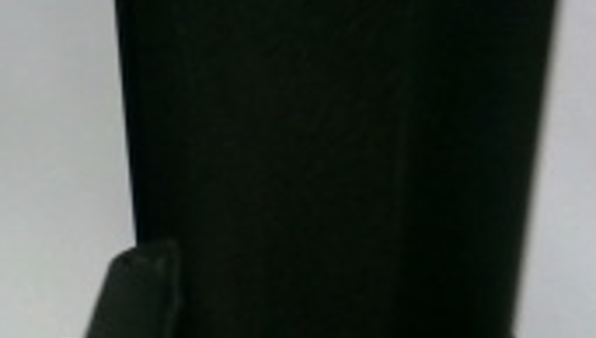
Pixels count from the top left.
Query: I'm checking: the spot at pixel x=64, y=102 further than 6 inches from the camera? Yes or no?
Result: Yes
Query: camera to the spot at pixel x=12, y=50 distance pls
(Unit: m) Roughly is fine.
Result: 0.30 metres
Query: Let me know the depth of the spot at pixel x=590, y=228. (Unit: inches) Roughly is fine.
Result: 11 inches
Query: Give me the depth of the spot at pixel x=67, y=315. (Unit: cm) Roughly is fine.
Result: 21 centimetres
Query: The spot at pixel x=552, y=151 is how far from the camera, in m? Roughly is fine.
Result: 0.30 metres
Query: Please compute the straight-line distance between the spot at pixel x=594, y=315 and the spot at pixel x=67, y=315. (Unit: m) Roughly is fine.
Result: 0.16 metres
